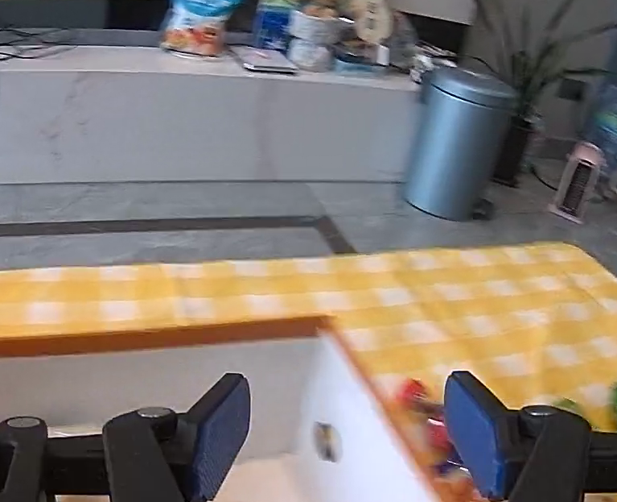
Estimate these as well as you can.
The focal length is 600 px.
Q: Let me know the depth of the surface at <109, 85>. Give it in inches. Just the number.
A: 55
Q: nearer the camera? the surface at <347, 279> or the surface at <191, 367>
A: surface at <191, 367>
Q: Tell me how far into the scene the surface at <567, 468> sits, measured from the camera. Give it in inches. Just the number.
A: 3
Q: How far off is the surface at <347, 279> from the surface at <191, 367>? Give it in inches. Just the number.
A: 12
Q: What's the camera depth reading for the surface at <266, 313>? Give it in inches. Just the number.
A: 20
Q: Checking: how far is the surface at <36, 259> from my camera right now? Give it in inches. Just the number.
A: 47
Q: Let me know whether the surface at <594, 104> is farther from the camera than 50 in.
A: Yep
